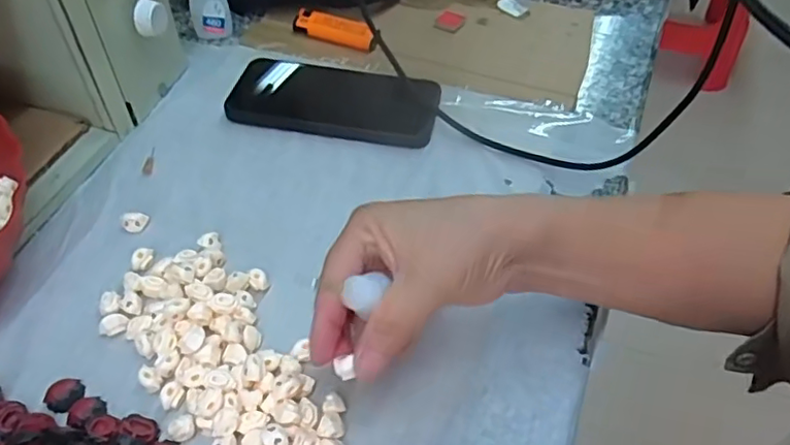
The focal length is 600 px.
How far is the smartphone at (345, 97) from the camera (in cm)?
47.8
